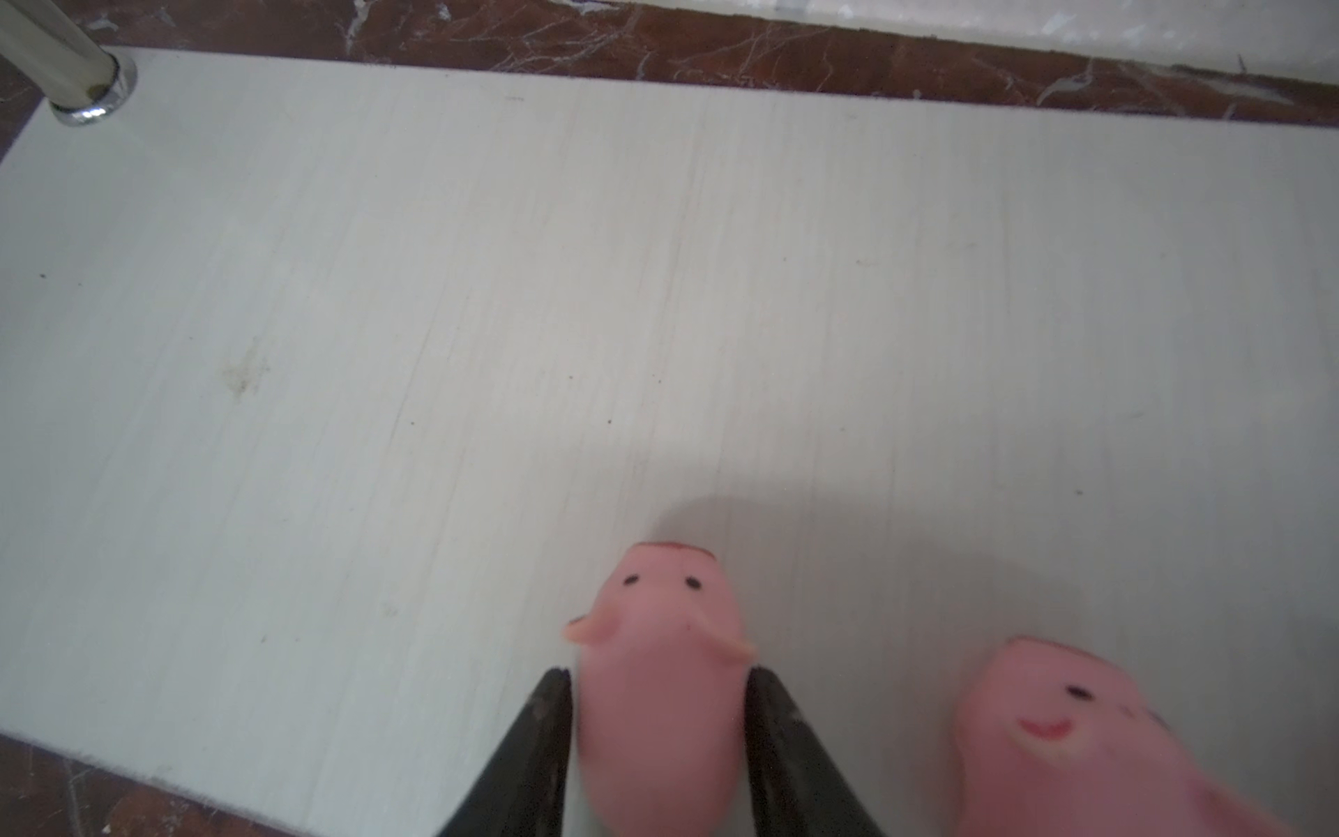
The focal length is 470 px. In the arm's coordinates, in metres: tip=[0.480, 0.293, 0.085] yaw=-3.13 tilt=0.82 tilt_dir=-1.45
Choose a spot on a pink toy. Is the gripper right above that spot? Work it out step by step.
Pink toy: pixel (667, 652)
Going straight down, the gripper lands at: (645, 691)
Error right in the picture ≈ 0.006 m
Error up in the picture ≈ 0.008 m
Picture right, in the arm's axes = (cos(yaw), sin(yaw)) = (cos(-3.13), sin(-3.13)) = (-1.000, -0.012)
Picture up, in the arm's axes = (-sin(yaw), cos(yaw)) = (0.012, -1.000)
Move = error right × picture right + error up × picture up = 0.006 × (-1.000, -0.012) + 0.008 × (0.012, -1.000) = (-0.006, -0.008) m
Goal = tip + move = (0.480, 0.293) + (-0.006, -0.008) = (0.474, 0.285) m
Distance to move = √((-0.006)² + (-0.008)²) = 0.010 m
Lined up (within 0.02 m)? 0.010 < 0.02, so yes
